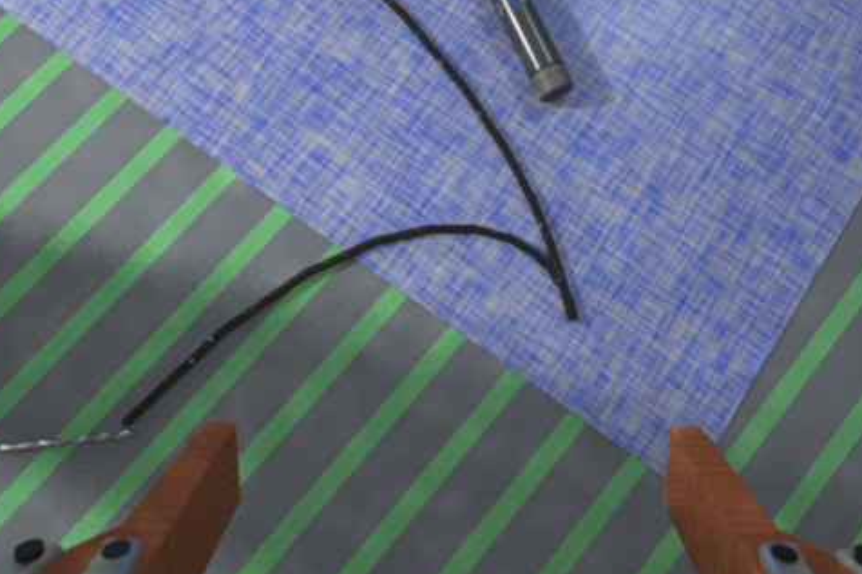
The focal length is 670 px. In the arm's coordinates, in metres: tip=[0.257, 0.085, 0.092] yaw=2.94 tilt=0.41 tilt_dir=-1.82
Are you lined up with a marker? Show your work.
Marker: pixel (511, 0)
Spot straight below the gripper: (449, 415)
Error right in the picture ≈ 0.024 m
Error up in the picture ≈ 0.174 m
Picture right, in the arm's axes = (cos(yaw), sin(yaw)) = (cos(2.94), sin(2.94)) = (-0.980, 0.200)
Picture up, in the arm's axes = (-sin(yaw), cos(yaw)) = (-0.200, -0.980)
Move = error right · picture right + error up · picture up = 0.024 · (-0.980, 0.200) + 0.174 · (-0.200, -0.980) = (-0.058, -0.166) m
New position = tip + move = (0.257, 0.085) + (-0.058, -0.166) = (0.199, -0.081) m
Distance to move = √((-0.058)² + (-0.166)²) = 0.176 m
Lined up (within 0.02 m)? 0.176 ≥ 0.02, so no
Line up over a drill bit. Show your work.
Drill bit: pixel (64, 440)
Spot straight below the gripper: (449, 415)
Error right in the picture ≈ -0.151 m
Error up in the picture ≈ -0.009 m
Picture right, in the arm's axes = (cos(yaw), sin(yaw)) = (cos(2.94), sin(2.94)) = (-0.980, 0.200)
Picture up, in the arm's axes = (-sin(yaw), cos(yaw)) = (-0.200, -0.980)
Move = error right · picture right + error up · picture up = -0.151 · (-0.980, 0.200) + (-0.009) · (-0.200, -0.980) = (0.150, -0.021) m
New position = tip + move = (0.257, 0.085) + (0.150, -0.021) = (0.407, 0.064) m
Distance to move = √(0.150² + (-0.021)²) = 0.151 m
Lined up already (within 0.02 m)? 0.151 ≥ 0.02, so no
